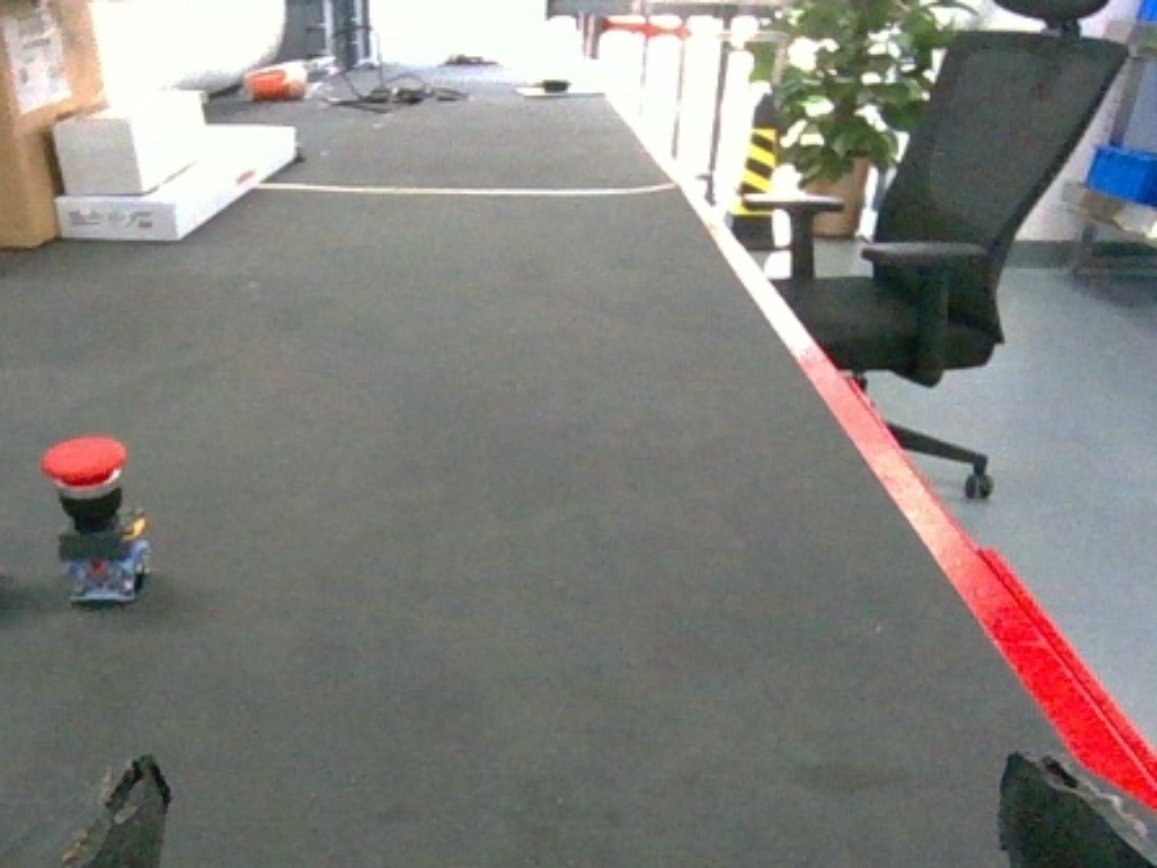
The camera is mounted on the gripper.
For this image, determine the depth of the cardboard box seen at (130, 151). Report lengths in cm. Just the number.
110.9
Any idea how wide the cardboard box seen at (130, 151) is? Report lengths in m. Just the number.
0.091
